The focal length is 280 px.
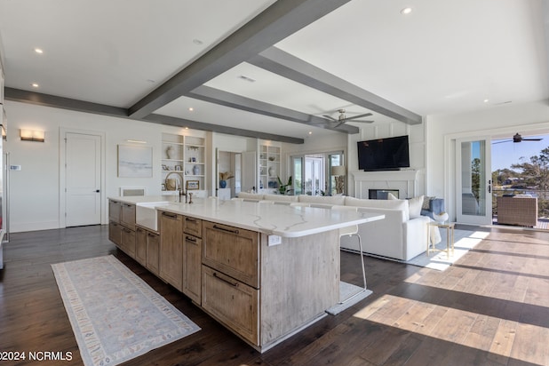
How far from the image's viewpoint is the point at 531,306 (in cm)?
234

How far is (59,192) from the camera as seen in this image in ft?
20.0

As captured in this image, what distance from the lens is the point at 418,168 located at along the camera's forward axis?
7163 mm

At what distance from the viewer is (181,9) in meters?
2.70

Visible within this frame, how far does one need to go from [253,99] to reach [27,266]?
14.5 feet

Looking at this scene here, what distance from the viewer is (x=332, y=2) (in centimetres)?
224

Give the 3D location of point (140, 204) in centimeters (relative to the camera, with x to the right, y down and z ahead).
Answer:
(-155, 25, 321)

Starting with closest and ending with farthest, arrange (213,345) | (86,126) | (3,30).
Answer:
1. (213,345)
2. (3,30)
3. (86,126)

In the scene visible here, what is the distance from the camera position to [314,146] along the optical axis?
1024 centimetres

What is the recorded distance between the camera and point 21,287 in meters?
2.76

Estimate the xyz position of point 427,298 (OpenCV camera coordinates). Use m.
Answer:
(1.40, 1.06, 2.50)

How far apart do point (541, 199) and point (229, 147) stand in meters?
8.83

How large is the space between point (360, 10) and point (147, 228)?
124 inches

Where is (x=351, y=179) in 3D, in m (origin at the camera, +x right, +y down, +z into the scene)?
(2.45, -0.13, 8.76)

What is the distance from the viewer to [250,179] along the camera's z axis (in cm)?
974

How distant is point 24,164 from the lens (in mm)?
5716

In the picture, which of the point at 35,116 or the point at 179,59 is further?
the point at 35,116

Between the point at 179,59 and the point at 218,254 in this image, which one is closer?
the point at 218,254

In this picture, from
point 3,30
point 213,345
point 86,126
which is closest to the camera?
point 213,345

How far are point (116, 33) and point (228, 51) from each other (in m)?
1.29

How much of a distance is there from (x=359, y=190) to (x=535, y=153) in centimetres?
427

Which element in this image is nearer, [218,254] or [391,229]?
[218,254]

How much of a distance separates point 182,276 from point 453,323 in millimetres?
2204
